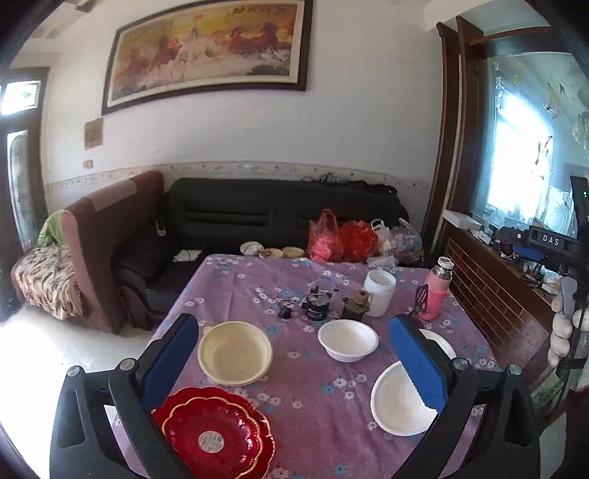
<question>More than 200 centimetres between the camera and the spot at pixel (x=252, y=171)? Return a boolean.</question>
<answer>false</answer>
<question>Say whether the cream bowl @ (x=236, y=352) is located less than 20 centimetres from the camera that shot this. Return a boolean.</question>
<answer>false</answer>
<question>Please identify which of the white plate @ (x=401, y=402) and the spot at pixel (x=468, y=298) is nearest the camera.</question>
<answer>the white plate @ (x=401, y=402)</answer>
